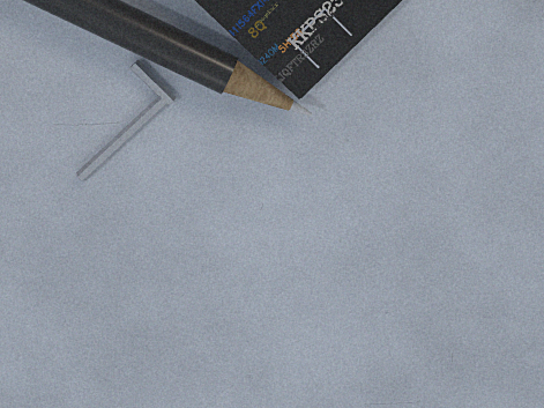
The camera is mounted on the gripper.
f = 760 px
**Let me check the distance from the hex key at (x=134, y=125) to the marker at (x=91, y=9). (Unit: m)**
0.047

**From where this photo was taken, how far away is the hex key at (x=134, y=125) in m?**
0.288

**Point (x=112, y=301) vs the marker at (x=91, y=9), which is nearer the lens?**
marker at (x=91, y=9)

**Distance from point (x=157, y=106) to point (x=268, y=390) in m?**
0.140

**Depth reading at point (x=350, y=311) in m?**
0.327

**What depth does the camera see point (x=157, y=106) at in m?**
0.285

